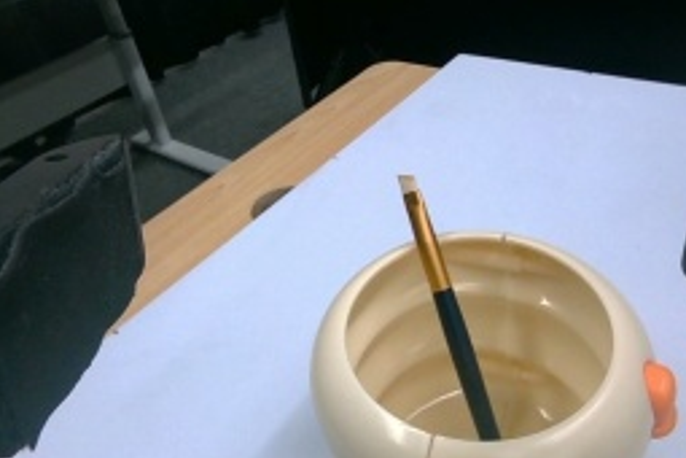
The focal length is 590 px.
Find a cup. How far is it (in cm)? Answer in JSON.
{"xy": [550, 381], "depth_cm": 22.6}
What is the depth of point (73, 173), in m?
0.08
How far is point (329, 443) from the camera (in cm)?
16.6
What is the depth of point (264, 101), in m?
2.13
